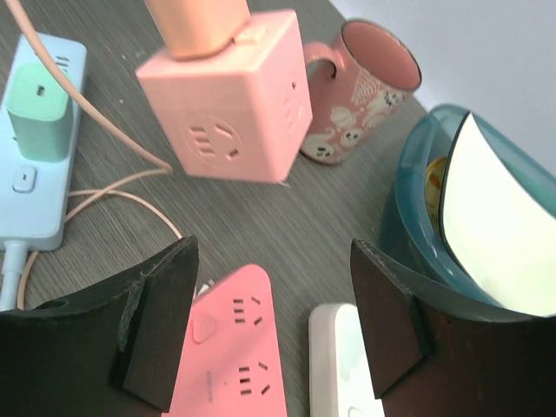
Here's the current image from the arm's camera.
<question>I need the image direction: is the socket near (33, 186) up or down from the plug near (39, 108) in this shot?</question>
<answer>down</answer>
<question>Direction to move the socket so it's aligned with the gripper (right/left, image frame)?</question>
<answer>right</answer>
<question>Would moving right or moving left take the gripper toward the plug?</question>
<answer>left</answer>
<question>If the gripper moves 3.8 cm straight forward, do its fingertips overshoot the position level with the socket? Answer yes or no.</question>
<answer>no</answer>
